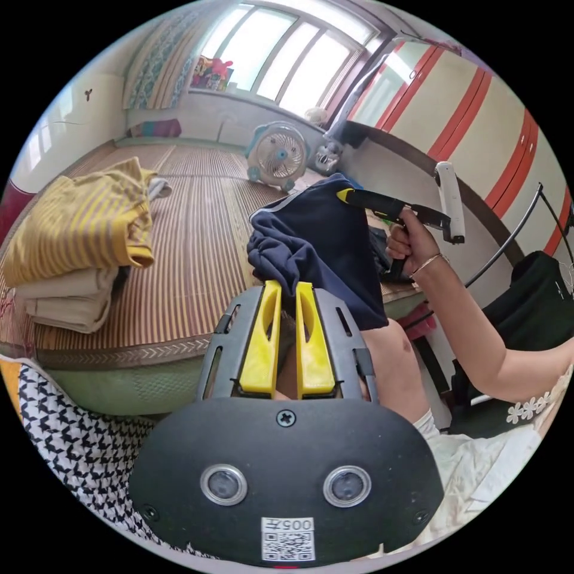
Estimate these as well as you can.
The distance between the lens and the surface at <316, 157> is 156cm.
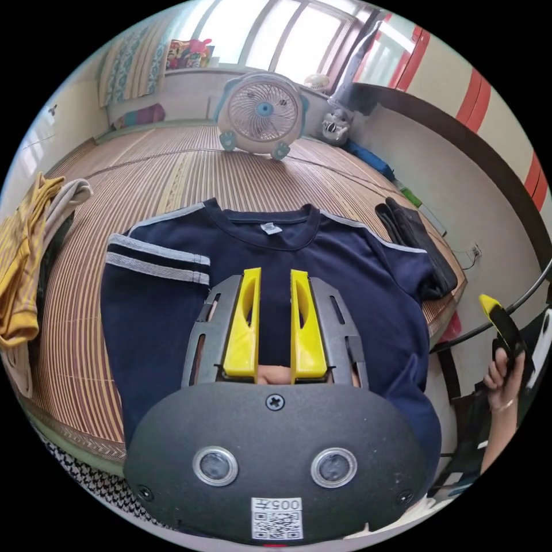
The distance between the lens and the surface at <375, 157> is 107cm.
